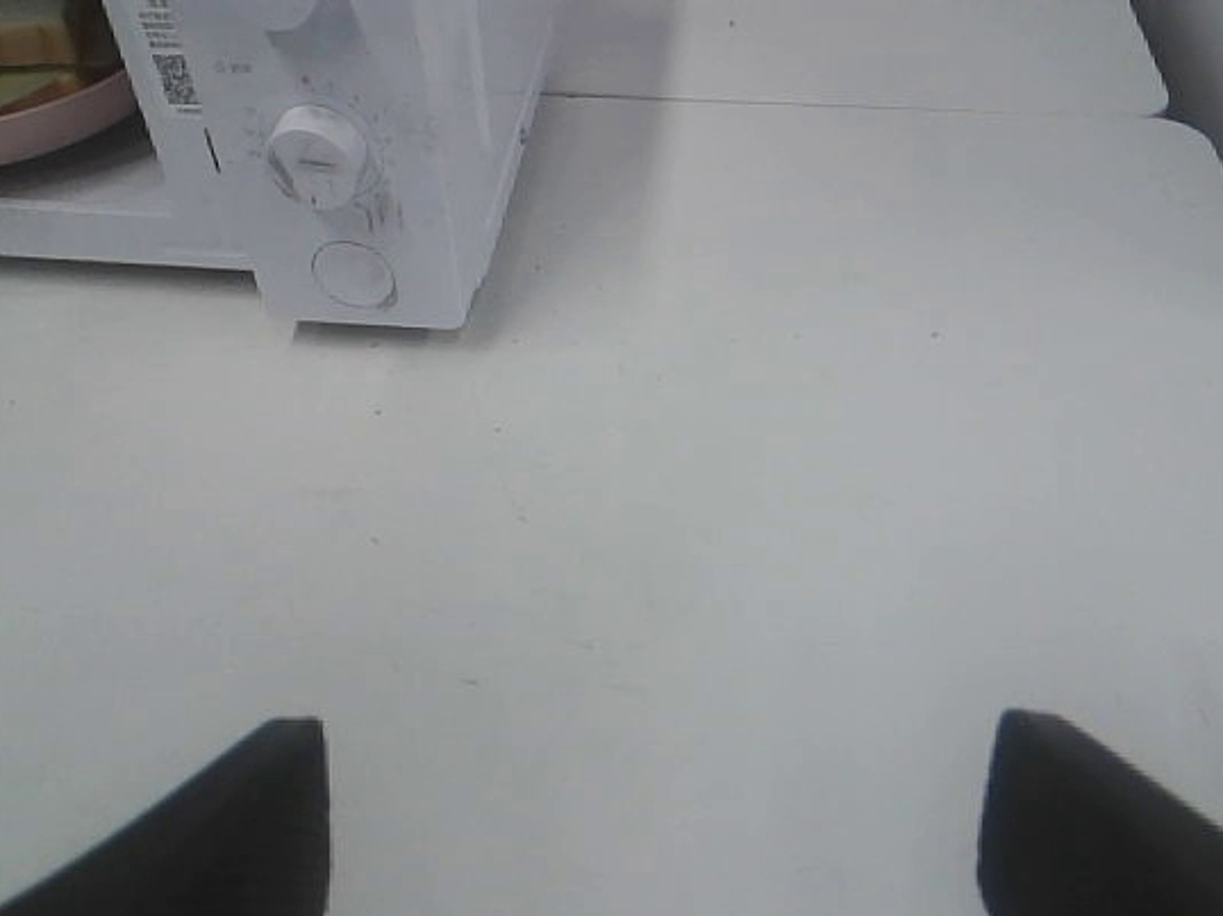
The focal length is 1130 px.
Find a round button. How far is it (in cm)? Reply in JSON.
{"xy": [351, 271], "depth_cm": 50.7}
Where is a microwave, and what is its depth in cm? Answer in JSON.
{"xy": [321, 146], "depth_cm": 44.3}
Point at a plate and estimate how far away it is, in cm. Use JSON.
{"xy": [7, 137], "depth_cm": 52.2}
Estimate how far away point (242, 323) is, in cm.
55.6
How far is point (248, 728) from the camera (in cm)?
40.4
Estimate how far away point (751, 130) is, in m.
0.677
